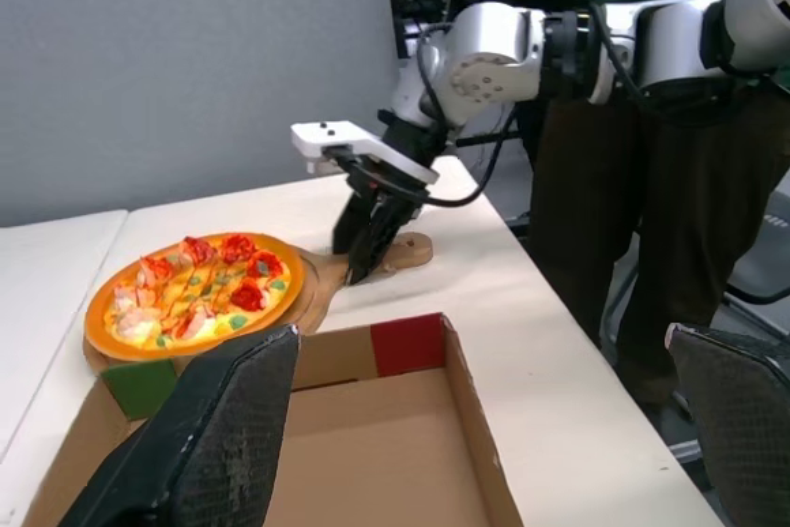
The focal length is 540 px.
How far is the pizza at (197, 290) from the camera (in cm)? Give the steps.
Real size ~ 14.2 cm
Endpoints: (104, 323), (284, 260)
Apparent size = sqrt((284 - 104)**2 + (323 - 260)**2) = 191 px
Distance = focal length * real size / apparent size = 540 * 14.2 / 191 = 40.1 cm
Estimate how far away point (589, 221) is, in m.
0.87
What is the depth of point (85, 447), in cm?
29.1
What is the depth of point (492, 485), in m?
0.26
